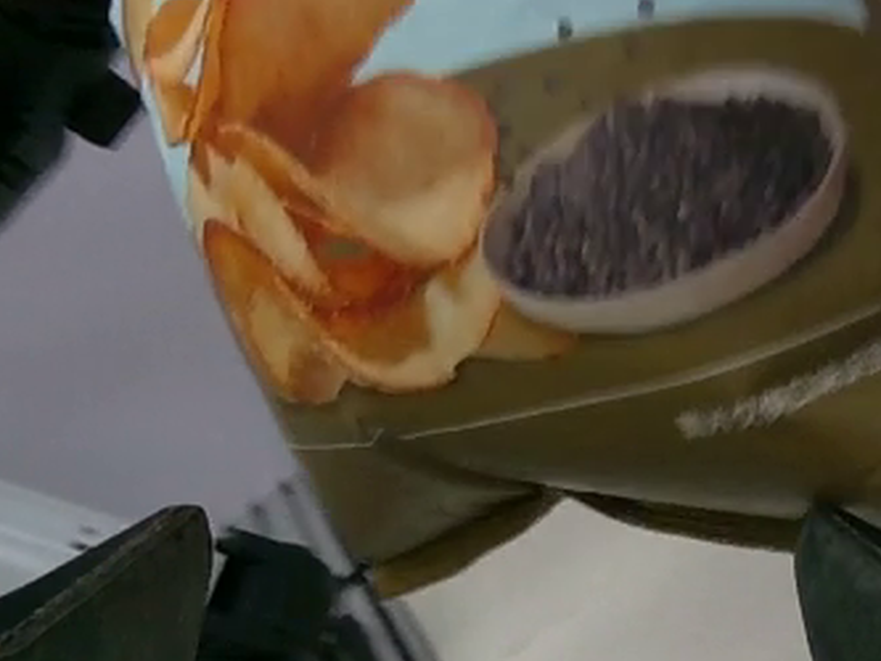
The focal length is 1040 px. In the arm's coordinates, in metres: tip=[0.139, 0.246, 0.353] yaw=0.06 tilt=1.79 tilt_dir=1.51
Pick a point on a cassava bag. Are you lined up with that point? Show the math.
Cassava bag: pixel (461, 286)
Where the gripper would land if it went straight down: (498, 532)
Error right in the image ≈ 0.014 m, ignoring height (the point only appears left of the landing spot because of the viewpoint)
Error up in the image ≈ 0.002 m
Image right, in the arm's axes = (cos(yaw), sin(yaw)) = (cos(0.06), sin(0.06)) = (0.998, 0.060)
Image up, in the arm's axes = (-sin(yaw), cos(yaw)) = (-0.060, 0.998)
Move = error right × image right + error up × image up = 0.014 × (0.998, 0.060) + 0.002 × (-0.060, 0.998) = (0.014, 0.003) m
Target = tip + move = (0.139, 0.246) + (0.014, 0.003) = (0.153, 0.249) m
Length of the move = √(0.014² + 0.003²) = 0.014 m
Lined up (within 0.02 m)? 0.014 < 0.02, so yes
